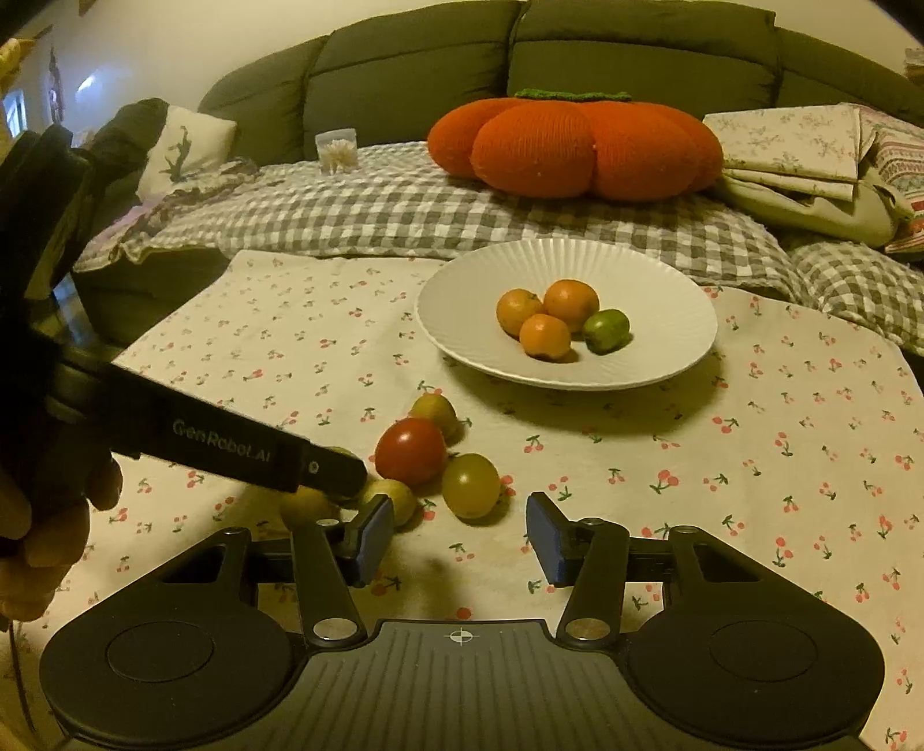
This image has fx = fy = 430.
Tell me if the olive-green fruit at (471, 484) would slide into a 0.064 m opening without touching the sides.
Yes.
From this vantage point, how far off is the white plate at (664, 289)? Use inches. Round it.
12 in.
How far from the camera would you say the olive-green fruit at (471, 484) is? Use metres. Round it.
0.20 m.
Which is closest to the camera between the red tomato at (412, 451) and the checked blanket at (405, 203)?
The red tomato.
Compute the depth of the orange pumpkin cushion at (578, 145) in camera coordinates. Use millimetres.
351 mm.
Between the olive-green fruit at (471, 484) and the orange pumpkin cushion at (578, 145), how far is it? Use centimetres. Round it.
34 cm.
